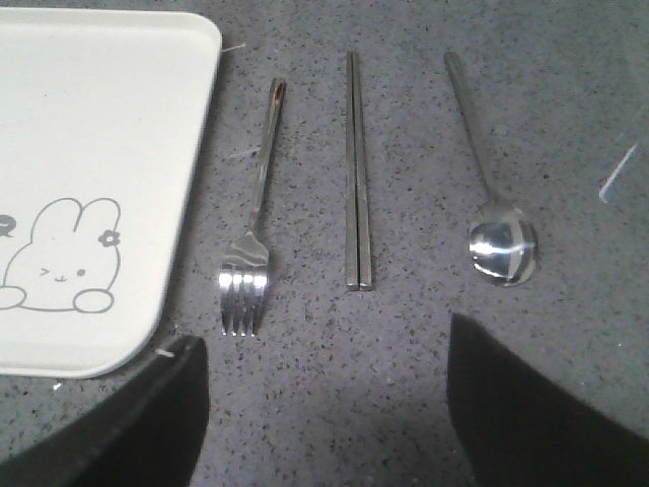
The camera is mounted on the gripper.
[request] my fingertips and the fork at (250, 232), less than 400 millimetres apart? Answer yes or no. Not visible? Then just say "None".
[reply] yes
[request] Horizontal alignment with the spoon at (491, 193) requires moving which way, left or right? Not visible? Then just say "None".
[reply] right
